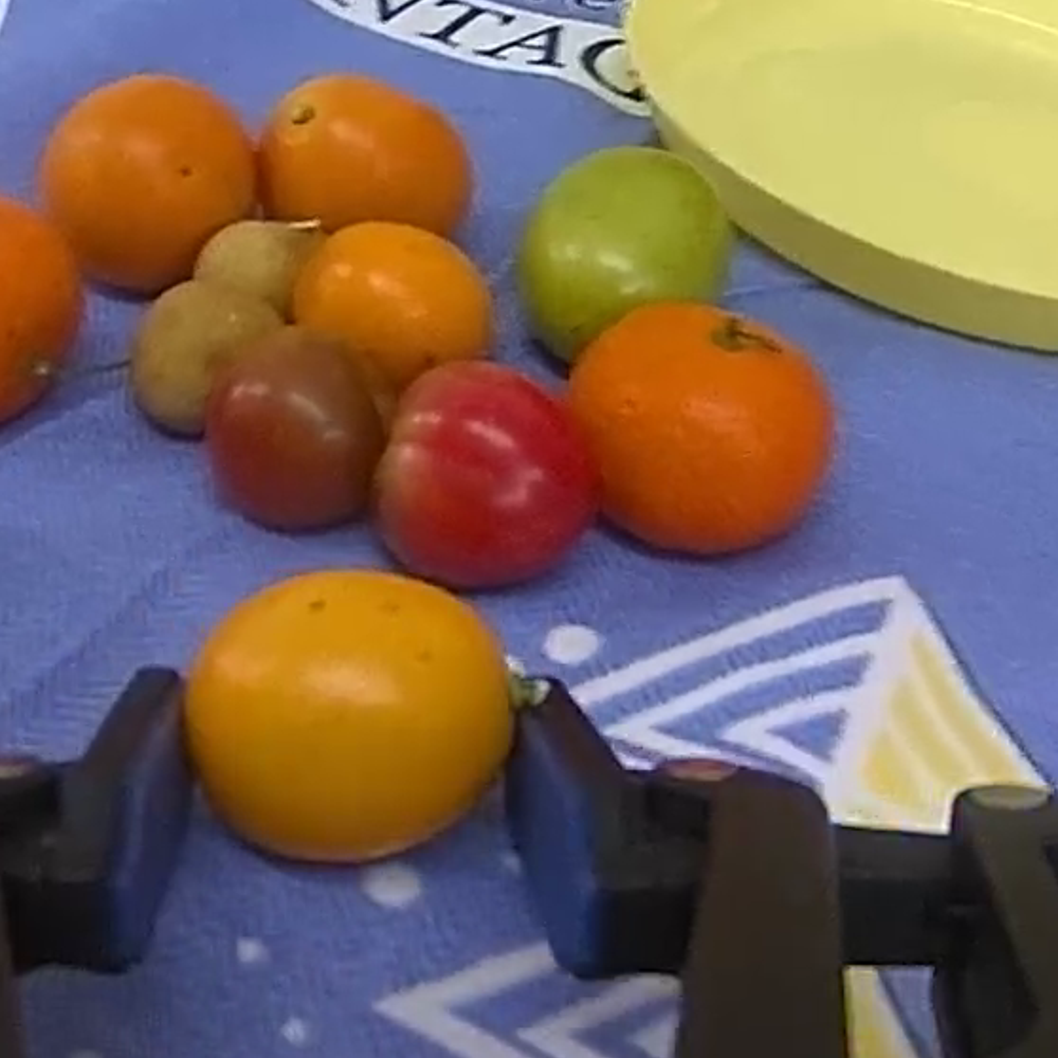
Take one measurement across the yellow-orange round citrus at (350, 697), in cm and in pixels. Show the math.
Physical size: about 2.8 cm
Opposite edges: (350, 571), (350, 865)
Apparent size = 865 - 571 = 294 px
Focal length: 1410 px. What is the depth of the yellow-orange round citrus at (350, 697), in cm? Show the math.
Depth = focal length * physical size / apparent size = 1410 * 2.8 / 294 = 13.4 cm
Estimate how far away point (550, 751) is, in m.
0.115
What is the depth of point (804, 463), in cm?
19.7
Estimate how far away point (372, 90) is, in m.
0.269
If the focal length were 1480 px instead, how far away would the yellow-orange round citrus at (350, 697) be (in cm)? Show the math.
Depth = focal length * physical size / apparent size = 1480 * 2.8 / 294 = 14.1 cm
